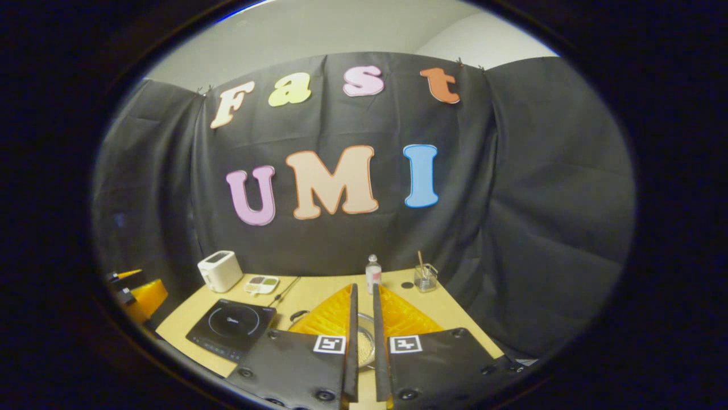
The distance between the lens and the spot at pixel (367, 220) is 31.4 in.
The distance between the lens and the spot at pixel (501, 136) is 26.2 in.
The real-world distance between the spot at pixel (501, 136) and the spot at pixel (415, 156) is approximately 20.0 in.
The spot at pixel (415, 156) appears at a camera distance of 29.3 in.
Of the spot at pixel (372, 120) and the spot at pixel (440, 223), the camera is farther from the spot at pixel (440, 223).
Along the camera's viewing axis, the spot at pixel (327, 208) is 30.6 in out.
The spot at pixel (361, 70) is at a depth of 25.5 in.
